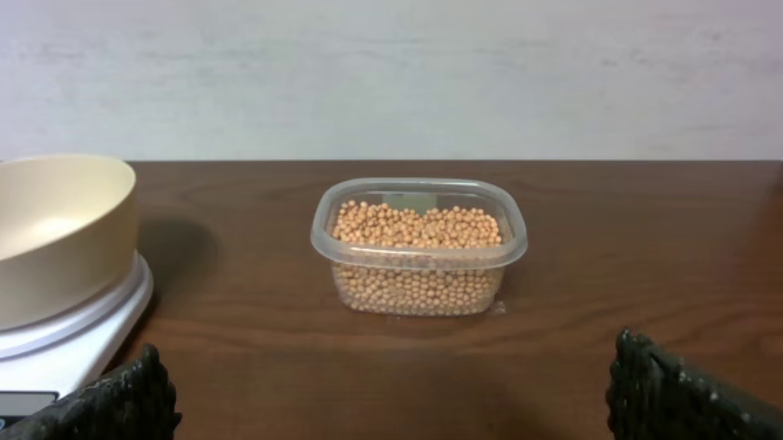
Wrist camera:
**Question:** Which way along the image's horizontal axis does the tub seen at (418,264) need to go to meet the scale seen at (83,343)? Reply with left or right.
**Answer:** left

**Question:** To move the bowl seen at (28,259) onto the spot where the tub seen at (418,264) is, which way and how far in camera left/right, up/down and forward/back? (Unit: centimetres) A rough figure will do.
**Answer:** right: 23 centimetres, then down: 1 centimetre, then forward: 5 centimetres

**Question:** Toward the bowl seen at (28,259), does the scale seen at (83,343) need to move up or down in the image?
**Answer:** up

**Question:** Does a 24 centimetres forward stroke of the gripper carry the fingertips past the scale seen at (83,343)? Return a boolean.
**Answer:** true

